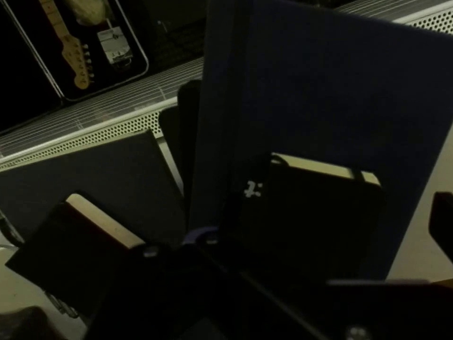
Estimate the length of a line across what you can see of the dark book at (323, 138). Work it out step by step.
Real size ≈ 13.8 cm
Endpoints: (199, 113), (435, 161)
Size in pixels = √((435 - 199)² + (161 - 113)²) = 241 px
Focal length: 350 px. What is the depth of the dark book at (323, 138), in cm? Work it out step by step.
Distance = focal length × real size / size in pixels = 350 × 13.8 / 241 = 20.0 cm
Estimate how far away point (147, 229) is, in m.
0.276
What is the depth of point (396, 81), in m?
0.182
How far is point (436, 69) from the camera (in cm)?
17.8
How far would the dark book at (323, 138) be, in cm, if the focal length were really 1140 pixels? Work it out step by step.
Distance = focal length × real size / size in pixels = 1140 × 13.8 / 241 = 65.3 cm
